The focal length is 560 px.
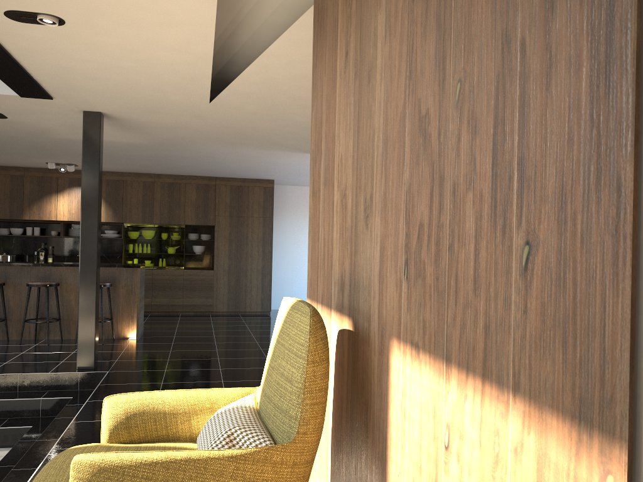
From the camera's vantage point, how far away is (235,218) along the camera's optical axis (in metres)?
11.0

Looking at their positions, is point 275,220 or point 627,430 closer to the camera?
point 627,430

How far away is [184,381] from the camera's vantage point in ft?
17.7

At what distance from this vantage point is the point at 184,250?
11158 mm

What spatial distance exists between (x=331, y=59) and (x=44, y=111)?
4410 millimetres

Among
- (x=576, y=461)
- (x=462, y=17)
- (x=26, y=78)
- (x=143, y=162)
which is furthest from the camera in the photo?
(x=143, y=162)

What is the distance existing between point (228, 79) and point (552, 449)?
531cm

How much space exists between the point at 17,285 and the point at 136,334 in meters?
1.70

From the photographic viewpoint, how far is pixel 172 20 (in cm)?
344

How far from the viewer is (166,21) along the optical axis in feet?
11.4

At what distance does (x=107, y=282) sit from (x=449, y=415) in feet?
22.7

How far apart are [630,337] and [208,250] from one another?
11.2 m

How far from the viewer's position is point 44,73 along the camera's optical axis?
4.57 meters

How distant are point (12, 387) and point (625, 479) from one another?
5.97 meters

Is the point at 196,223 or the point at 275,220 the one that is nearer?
the point at 196,223

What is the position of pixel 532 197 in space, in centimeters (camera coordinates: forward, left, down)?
(102, -39, -9)

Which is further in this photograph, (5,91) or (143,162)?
(143,162)

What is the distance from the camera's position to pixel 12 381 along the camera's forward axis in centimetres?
552

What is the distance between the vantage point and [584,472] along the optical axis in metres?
0.87

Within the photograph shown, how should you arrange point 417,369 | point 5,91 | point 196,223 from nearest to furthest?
1. point 417,369
2. point 5,91
3. point 196,223

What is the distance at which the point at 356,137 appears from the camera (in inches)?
85.7

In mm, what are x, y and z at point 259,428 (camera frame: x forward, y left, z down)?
(1950, 217, 632)

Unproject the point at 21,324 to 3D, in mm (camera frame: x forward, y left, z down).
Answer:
(7502, 4048, 1027)
